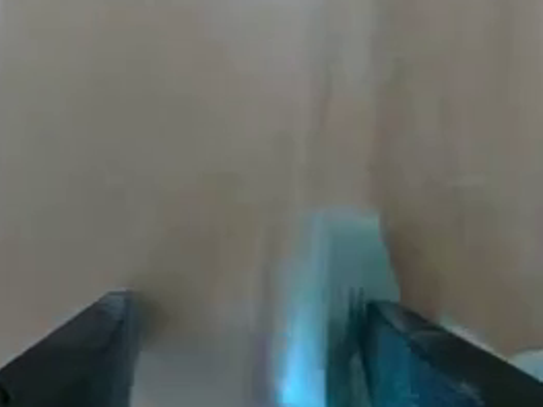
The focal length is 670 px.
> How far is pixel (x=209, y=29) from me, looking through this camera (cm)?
10.5 centimetres or so.
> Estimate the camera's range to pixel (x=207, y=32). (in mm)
105 millimetres from the camera.
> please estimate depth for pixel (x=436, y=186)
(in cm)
Around 11.3 centimetres.
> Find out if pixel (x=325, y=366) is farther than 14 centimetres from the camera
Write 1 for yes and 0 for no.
0
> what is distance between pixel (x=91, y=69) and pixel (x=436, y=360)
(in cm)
The distance is about 6.5 centimetres.
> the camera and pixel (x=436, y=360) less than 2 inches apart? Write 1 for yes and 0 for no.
0
